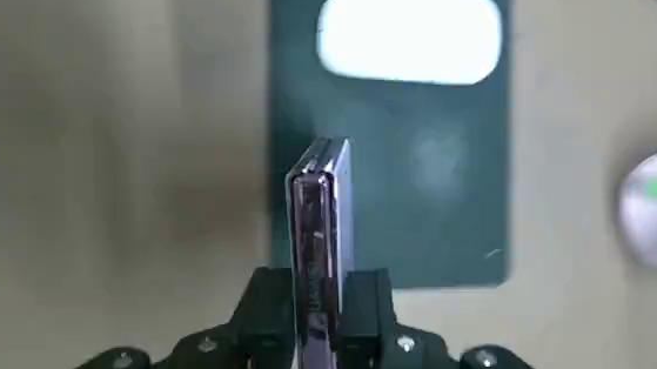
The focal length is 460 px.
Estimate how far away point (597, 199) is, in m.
0.323
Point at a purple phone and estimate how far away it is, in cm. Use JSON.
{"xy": [319, 240], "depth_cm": 12.1}
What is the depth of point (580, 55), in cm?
31.9
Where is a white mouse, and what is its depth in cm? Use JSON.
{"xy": [409, 33], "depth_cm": 28.0}
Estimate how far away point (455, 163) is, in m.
0.307
